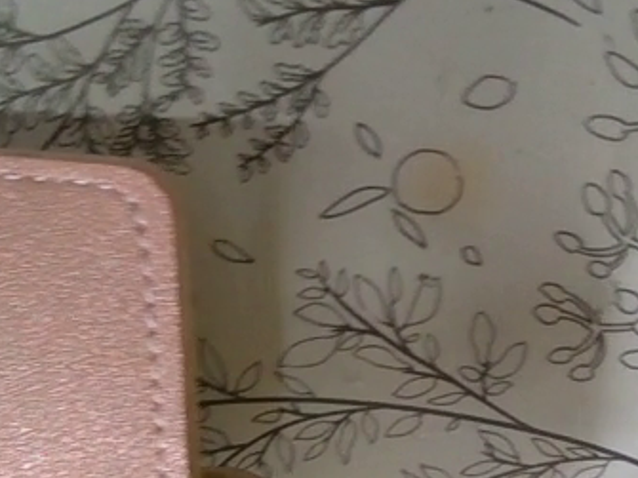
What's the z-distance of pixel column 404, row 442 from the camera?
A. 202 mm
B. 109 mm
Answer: B.
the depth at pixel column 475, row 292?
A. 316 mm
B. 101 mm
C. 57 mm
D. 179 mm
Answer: B.
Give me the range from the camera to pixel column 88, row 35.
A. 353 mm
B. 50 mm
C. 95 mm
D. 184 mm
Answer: C.
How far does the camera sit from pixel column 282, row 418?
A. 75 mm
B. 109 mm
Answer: B.
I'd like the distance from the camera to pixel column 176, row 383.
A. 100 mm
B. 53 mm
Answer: A.
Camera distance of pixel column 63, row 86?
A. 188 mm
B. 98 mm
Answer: B.
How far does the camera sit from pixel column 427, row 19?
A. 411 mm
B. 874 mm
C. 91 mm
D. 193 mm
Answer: C.
